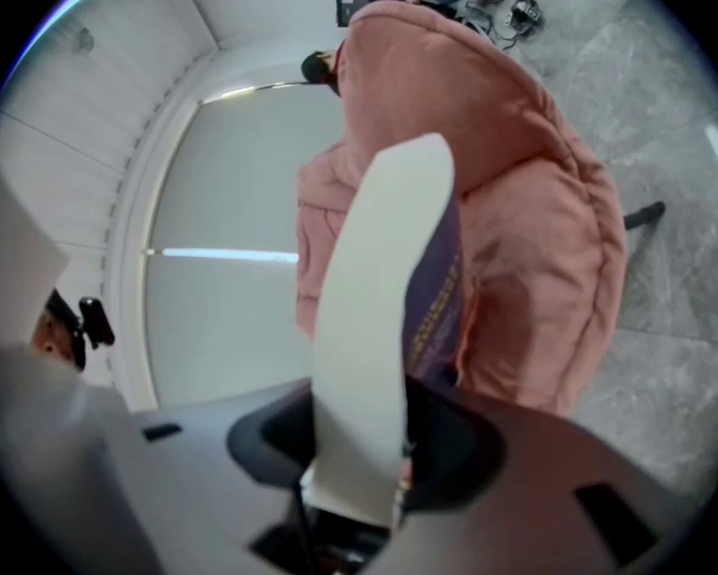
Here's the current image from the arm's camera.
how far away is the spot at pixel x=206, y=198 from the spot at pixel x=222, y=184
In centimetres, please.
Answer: 16.9
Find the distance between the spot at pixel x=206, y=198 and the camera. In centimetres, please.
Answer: 110.4
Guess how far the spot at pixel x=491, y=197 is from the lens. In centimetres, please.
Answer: 12.7
